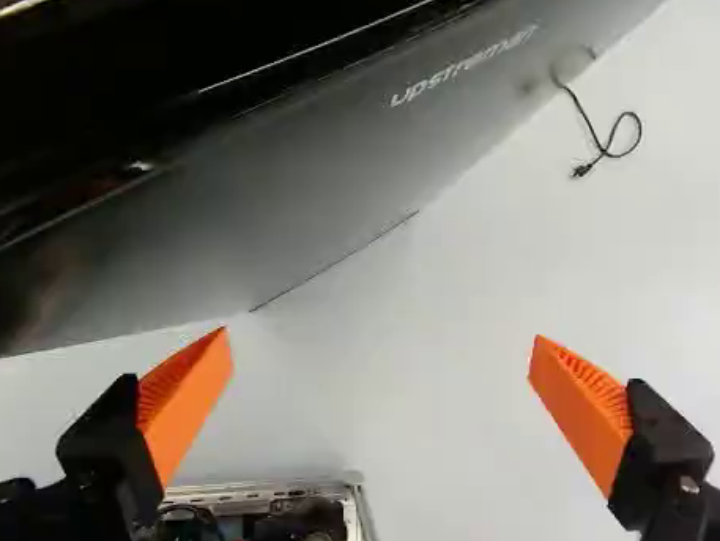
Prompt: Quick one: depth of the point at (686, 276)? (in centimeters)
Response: 99.2cm

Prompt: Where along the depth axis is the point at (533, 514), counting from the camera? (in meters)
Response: 0.875m

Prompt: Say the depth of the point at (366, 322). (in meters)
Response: 0.869m

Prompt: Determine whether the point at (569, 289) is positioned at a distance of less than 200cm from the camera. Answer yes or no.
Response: Yes

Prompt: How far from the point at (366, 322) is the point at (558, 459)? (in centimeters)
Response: 58.0cm

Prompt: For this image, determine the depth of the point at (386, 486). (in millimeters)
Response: 838mm

